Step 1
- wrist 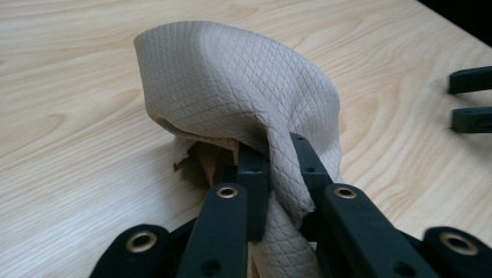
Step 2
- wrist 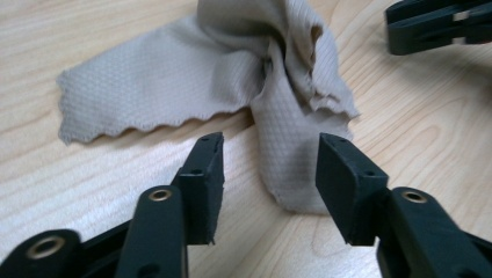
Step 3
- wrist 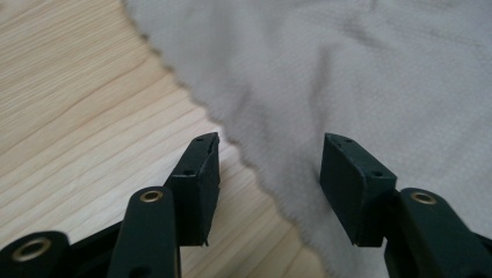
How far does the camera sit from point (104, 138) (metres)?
0.118
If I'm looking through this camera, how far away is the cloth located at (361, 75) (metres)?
0.133
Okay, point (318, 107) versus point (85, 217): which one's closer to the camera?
point (85, 217)
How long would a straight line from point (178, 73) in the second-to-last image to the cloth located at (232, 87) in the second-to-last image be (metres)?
0.036
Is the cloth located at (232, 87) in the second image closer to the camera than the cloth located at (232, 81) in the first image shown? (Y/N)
N
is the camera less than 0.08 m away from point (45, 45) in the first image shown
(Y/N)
N
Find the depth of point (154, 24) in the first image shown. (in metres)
0.232
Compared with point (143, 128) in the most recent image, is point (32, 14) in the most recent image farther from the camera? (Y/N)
Y
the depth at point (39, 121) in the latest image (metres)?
0.122
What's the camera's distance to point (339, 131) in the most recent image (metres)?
0.120
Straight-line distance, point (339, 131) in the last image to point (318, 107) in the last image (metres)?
0.016
